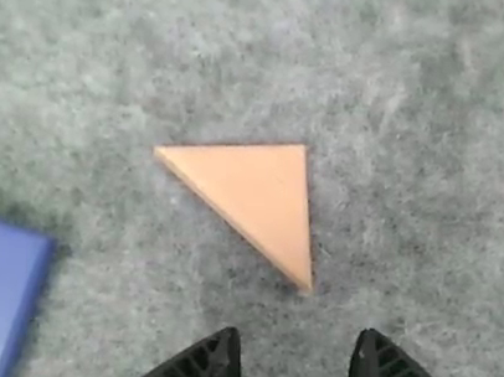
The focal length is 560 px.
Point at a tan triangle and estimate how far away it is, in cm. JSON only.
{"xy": [255, 202], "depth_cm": 12.7}
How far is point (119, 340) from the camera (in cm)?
13.1
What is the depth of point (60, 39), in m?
0.131
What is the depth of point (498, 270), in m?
0.146
